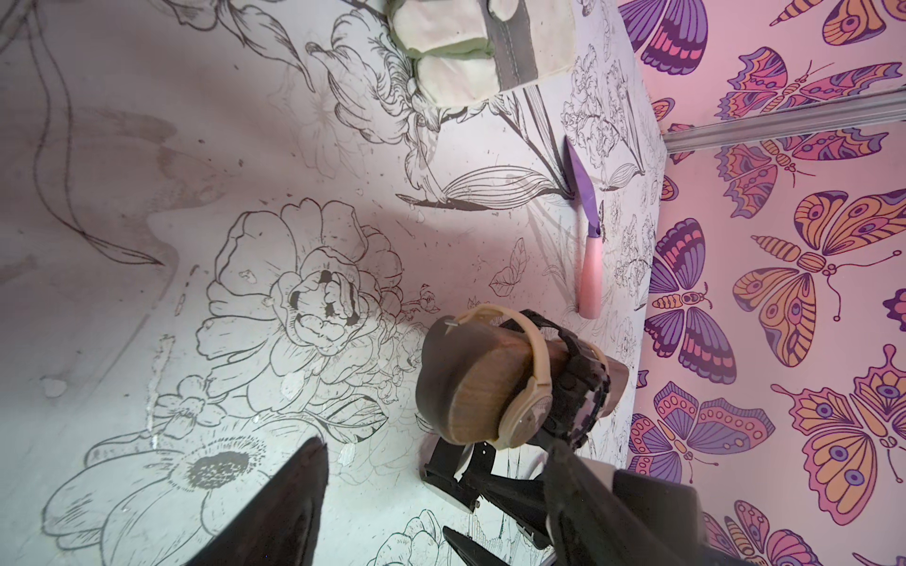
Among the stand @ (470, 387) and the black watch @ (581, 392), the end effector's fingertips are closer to the stand.
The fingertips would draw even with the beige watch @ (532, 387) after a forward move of two inches.
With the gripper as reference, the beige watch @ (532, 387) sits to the right.
